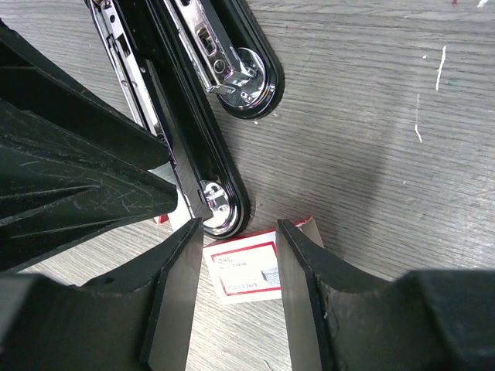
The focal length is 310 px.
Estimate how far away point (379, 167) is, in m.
0.141
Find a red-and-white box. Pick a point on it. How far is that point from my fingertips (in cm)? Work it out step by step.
Where the fingertips would meet: pixel (238, 225), depth ≈ 14.9 cm
Red-and-white box: pixel (244, 271), depth ≈ 17.0 cm
Ahead = object depth - fingertip depth = 17.0 - 14.9 = 2.1 cm
Right of the fingertips ≈ 0.3 cm
Down from the fingertips ≈ 2.8 cm
Straight-line distance = √(ahead² + right² + down²) = √(2.1² + 0.3² + 2.8²) = 3.5 cm
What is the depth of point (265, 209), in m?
0.173
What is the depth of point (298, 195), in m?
0.162
